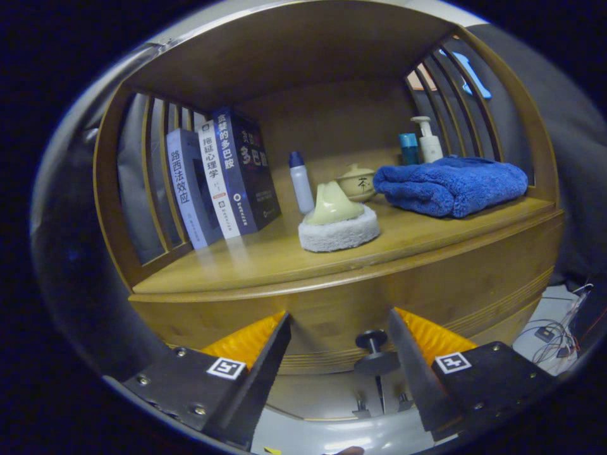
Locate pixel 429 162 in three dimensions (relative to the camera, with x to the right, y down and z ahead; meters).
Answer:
(0.254, -0.163, 0.356)

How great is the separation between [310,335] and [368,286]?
68 millimetres

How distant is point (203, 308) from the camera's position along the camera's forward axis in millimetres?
157

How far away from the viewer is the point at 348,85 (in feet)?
1.319

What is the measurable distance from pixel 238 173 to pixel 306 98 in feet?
0.986

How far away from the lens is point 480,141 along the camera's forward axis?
0.222 m

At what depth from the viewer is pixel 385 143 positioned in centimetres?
43.5

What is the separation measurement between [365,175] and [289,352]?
0.326 metres

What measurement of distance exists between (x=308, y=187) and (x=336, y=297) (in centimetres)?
29.2

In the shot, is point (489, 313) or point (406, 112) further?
point (406, 112)

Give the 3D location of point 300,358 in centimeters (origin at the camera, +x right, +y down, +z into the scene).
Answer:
(-0.9, 13.4, 15.1)

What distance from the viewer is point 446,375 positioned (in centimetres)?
4.3

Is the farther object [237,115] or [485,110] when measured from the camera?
[237,115]

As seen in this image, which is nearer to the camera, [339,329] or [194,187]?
[339,329]

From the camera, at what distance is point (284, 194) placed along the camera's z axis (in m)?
0.497

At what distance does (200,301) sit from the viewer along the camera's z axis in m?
0.155

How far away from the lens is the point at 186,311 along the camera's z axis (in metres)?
0.162

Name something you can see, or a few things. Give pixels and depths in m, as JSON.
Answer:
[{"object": "blue cap", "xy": [296, 158], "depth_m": 0.383}, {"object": "pale green scrubber", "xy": [337, 220], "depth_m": 0.170}, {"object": "drawer", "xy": [365, 303], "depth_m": 0.136}, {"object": "folded blue towel", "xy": [451, 184], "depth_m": 0.150}, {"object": "bench", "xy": [258, 259], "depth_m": 0.203}, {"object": "small blue container", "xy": [409, 148], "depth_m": 0.355}]
